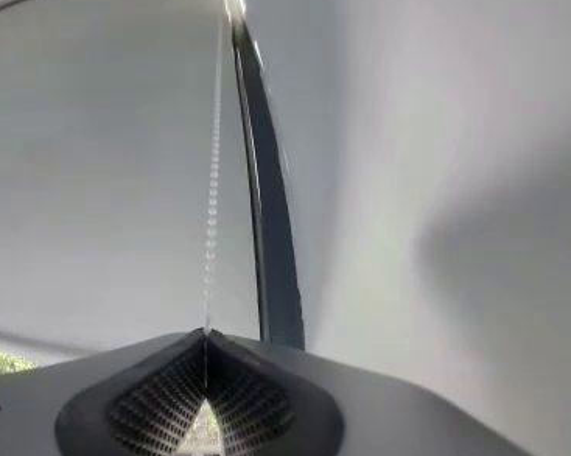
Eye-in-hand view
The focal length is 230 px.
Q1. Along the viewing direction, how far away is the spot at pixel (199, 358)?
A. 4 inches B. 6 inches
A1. A

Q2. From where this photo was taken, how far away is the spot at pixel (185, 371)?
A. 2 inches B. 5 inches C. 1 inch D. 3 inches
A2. D

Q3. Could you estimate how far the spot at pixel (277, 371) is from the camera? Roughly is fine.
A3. 3 inches

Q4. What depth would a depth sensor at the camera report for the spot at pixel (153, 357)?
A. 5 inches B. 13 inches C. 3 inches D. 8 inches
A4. C

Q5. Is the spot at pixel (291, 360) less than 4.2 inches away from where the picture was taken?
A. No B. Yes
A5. B

